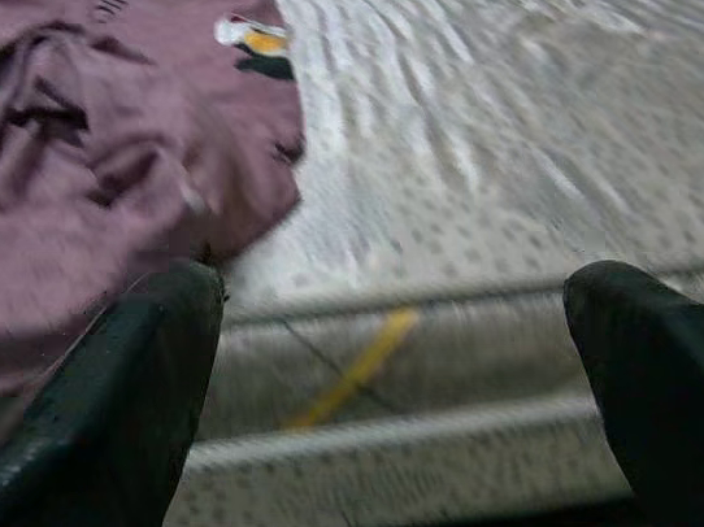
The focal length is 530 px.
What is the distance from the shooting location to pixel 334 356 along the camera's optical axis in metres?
0.265

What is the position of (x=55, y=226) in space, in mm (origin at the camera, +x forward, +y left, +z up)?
(260, 144, 18)

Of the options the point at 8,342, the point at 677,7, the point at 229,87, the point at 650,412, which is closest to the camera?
the point at 650,412

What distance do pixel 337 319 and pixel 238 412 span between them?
2.64 inches

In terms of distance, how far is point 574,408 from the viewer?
0.293 m

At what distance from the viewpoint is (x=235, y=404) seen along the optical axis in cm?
26.6

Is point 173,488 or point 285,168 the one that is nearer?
point 173,488

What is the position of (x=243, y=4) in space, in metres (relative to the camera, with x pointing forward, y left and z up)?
(0.543, 0.112, 0.267)

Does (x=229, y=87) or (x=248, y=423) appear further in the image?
(x=229, y=87)

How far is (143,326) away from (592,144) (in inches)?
15.28

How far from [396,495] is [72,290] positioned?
0.224 meters

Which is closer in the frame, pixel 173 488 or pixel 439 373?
pixel 173 488

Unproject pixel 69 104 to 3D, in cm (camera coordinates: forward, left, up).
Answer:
(28.5, 15.1, 8.5)

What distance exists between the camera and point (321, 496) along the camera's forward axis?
1.040 feet

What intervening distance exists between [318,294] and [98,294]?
4.05 inches

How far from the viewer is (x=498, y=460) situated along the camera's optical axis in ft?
1.044

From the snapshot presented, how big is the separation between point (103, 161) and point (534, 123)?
31.0cm

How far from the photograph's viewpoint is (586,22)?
1.917ft

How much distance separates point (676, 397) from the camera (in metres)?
0.070

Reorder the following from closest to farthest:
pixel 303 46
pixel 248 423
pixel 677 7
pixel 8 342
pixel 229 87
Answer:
pixel 8 342 < pixel 248 423 < pixel 229 87 < pixel 303 46 < pixel 677 7

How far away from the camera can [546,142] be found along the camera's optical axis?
39.0cm

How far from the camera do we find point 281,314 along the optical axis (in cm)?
26.5

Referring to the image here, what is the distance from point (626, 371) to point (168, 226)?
19.1 cm
